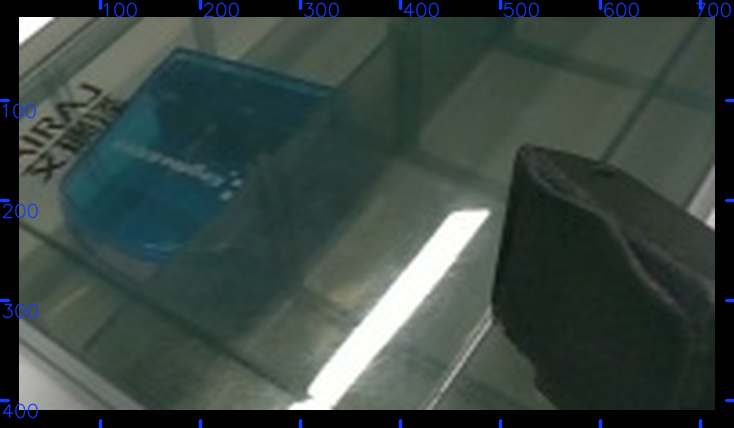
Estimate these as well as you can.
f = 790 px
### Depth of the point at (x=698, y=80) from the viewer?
0.212 m

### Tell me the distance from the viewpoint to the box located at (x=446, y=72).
0.202 m

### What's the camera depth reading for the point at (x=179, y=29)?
0.203 m

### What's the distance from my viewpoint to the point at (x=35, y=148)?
0.171 m

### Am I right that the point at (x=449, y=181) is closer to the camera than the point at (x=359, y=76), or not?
no

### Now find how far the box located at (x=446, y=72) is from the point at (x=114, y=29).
0.082 m

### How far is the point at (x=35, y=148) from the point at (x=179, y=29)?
0.053 m

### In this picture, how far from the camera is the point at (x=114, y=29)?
0.183 m

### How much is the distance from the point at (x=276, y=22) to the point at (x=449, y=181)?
0.082 m

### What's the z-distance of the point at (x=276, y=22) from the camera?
0.239 m

